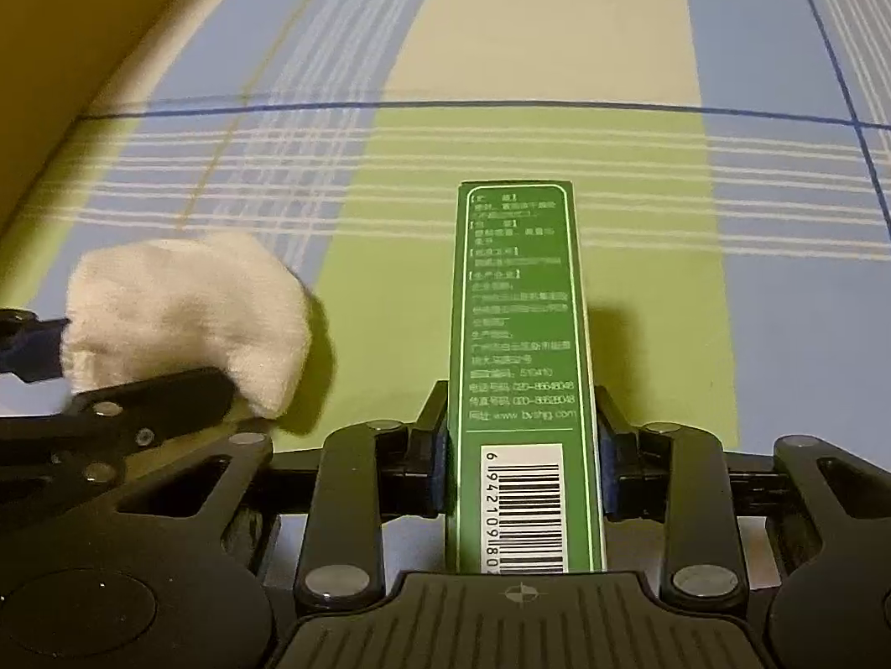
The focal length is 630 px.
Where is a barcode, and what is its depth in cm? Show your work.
Location: (526, 511)
Opposite edges: (480, 510), (564, 507)
Size in the image = sqrt((564 - 480)**2 + (510 - 507)**2) = 84 px
True size ~ 1.4 cm
Distance = focal length * true size / size in the image = 630 * 1.4 / 84 = 10.5 cm
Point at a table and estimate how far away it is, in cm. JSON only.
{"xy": [565, 22], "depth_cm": 31.3}
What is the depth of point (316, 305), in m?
0.22
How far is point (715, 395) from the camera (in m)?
0.19
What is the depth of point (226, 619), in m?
0.05
